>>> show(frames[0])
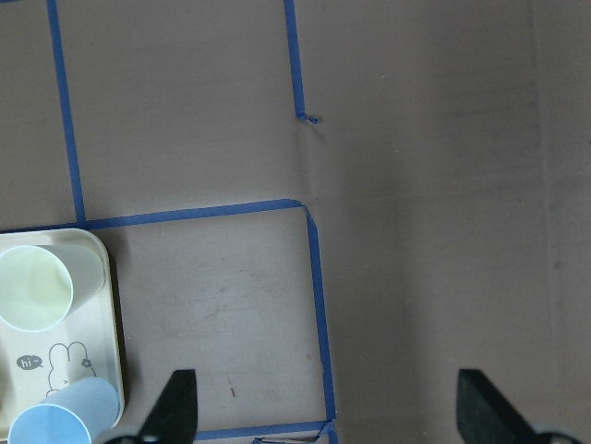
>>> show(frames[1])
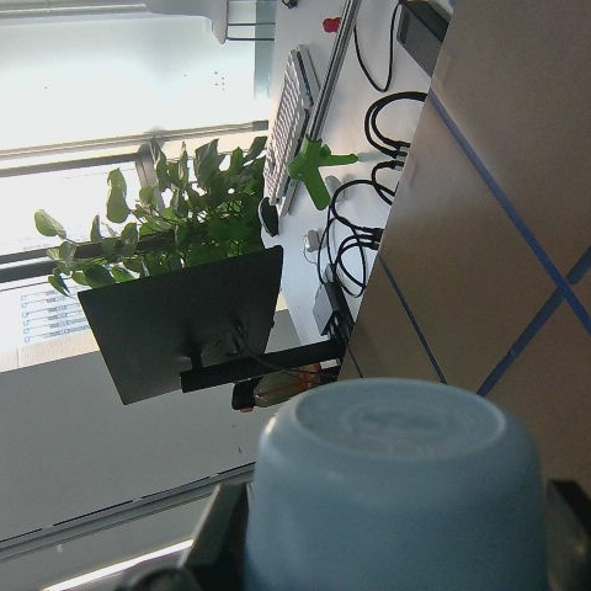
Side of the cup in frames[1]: right.
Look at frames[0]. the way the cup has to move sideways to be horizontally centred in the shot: right.
